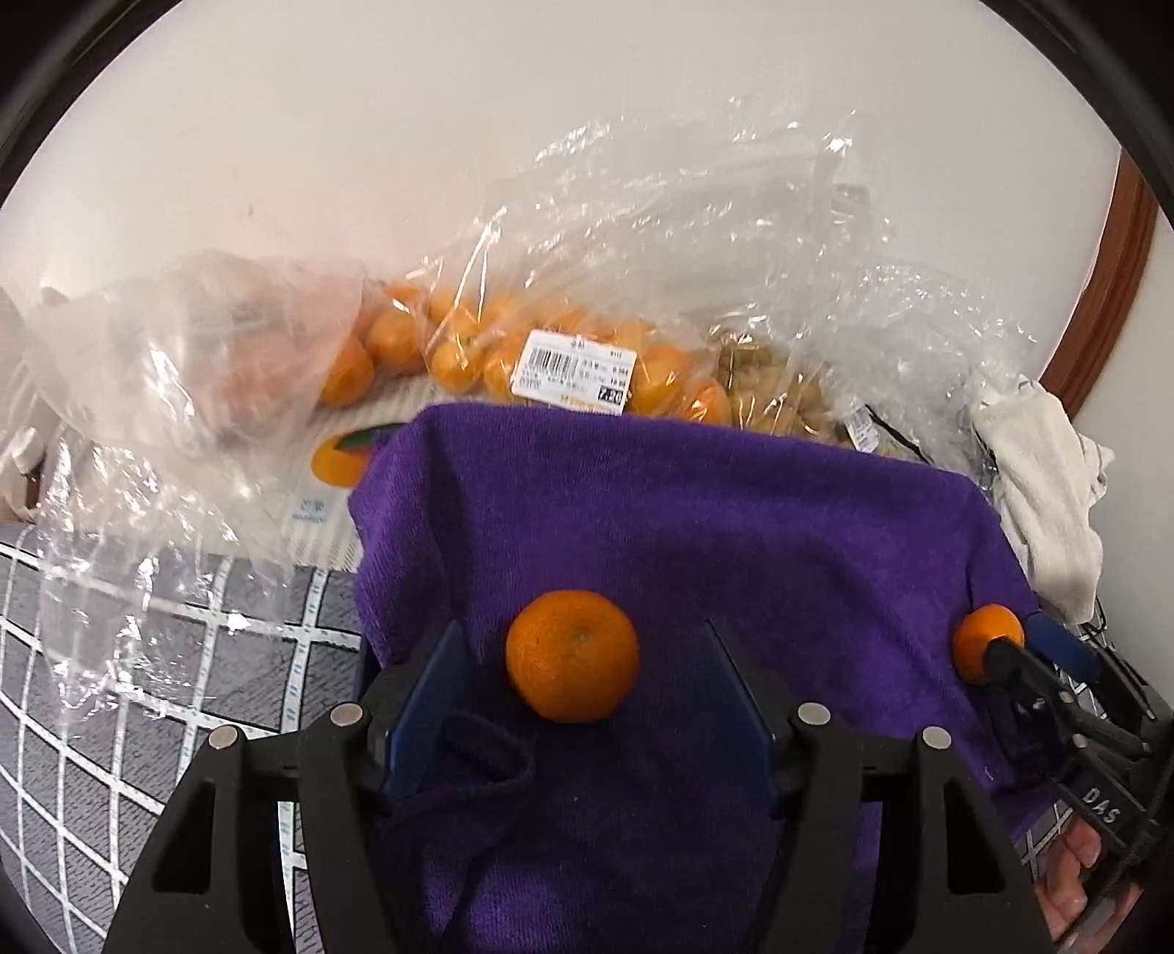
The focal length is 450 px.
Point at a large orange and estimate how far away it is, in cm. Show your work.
Pixel: (572, 650)
Edges: (505, 657), (638, 657)
Apparent size = 638 − 505 = 133 px
Real size ≈ 3.8 cm
Distance = focal length × real size ÷ apparent size = 450 × 3.8 ÷ 133 = 12.9 cm
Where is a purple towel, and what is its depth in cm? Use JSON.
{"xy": [841, 564], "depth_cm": 19.0}
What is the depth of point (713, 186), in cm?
21.2
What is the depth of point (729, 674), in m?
0.087
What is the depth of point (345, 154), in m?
0.189
